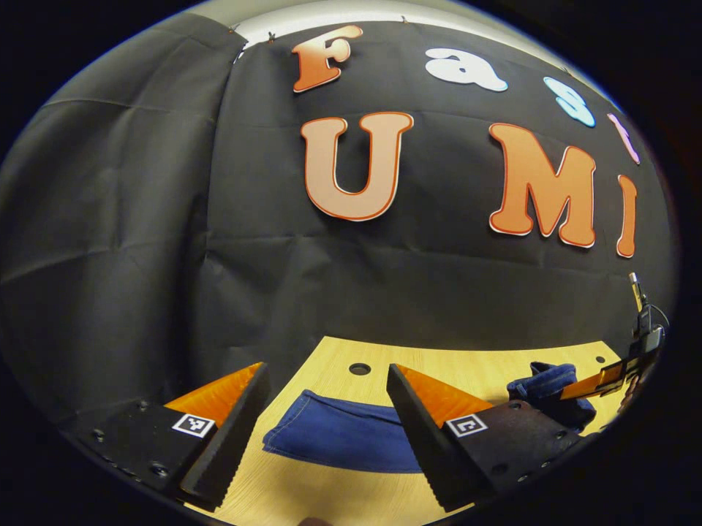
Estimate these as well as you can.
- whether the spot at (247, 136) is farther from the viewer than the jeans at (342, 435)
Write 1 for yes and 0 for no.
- 1
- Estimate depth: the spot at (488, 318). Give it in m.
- roughly 0.569 m
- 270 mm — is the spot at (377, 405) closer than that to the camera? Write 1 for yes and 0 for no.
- 0
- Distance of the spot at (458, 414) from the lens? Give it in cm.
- roughly 7.6 cm
